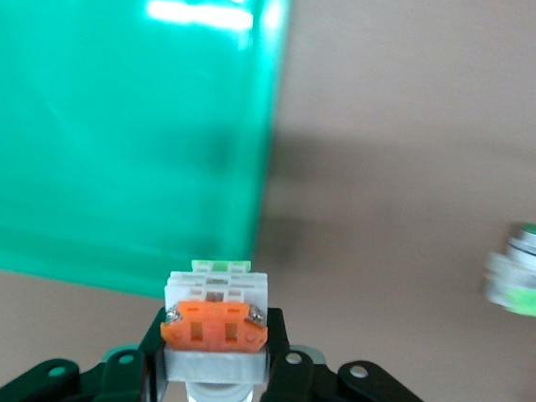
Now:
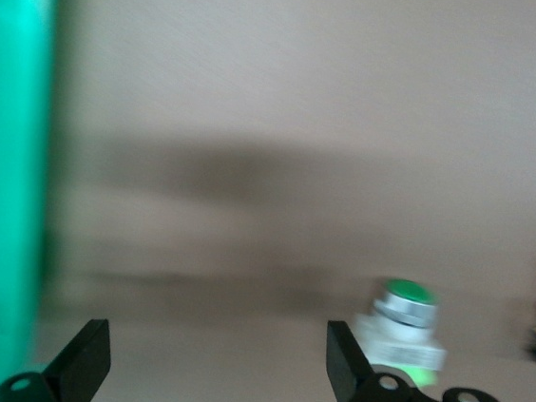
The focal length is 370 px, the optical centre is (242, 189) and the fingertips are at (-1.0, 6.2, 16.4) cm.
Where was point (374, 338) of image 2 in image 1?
[512, 269]
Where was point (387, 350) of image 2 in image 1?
[524, 277]
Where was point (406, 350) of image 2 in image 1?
out of view
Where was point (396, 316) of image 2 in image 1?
[532, 250]
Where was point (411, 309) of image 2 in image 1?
out of view
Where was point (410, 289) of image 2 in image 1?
out of view
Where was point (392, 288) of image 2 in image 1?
[526, 228]
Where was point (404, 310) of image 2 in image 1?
out of view
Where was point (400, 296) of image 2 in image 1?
[534, 233]
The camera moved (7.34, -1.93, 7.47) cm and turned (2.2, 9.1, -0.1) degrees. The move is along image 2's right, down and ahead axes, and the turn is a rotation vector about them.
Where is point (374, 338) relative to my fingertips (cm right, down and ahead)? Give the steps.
In image 1: (512, 269)
Lens distortion: small
Without the rotation = (512, 269) rotated by (-2.2, -9.1, 0.1) degrees = (432, 276)
Parallax in y = 276 - 338 = -62 px
Pixels from centre = 276 - 189 = 87 px
Depth = (focal length * move down - pixels from centre * move ahead) / parallax = (370 * (-1.93) - 87 * 7.47) / (-62) = (-714.1 - 649.89) / (-62) = -1363.99 / (-62) = 22.0 cm
Right of the camera = (x - centre x) * depth / focal length = (374 - 242) * 22.0 / 370 = 7.8 cm
Down from the camera = (y - centre y) * depth / focal length = (338 - 189) * 22.0 / 370 = 8.9 cm
Offset = (right, down, depth) - fingertips = (7.8, 8.9, 22.0) - (-1.0, 6.2, 16.4) = (8.8, 2.7, 5.6) cm
Between the fingers? no
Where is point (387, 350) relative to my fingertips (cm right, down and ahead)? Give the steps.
In image 1: (524, 277)
Lens distortion: small
Without the rotation = (524, 277) rotated by (-2.2, -9.1, 0.1) degrees = (442, 283)
Parallax in y = 283 - 350 = -67 px
Pixels from centre = 283 - 189 = 94 px
Depth = (focal length * move down - pixels from centre * move ahead) / parallax = (370 * (-1.93) - 94 * 7.47) / (-67) = (-714.1 - 702.18) / (-67) = -1416.28 / (-67) = 21.1 cm
Right of the camera = (x - centre x) * depth / focal length = (387 - 242) * 21.1 / 370 = 8.3 cm
Down from the camera = (y - centre y) * depth / focal length = (350 - 189) * 21.1 / 370 = 9.2 cm
Offset = (right, down, depth) - fingertips = (8.3, 9.2, 21.1) - (-1.0, 6.2, 16.4) = (9.3, 3.0, 4.7) cm
Between the fingers? no
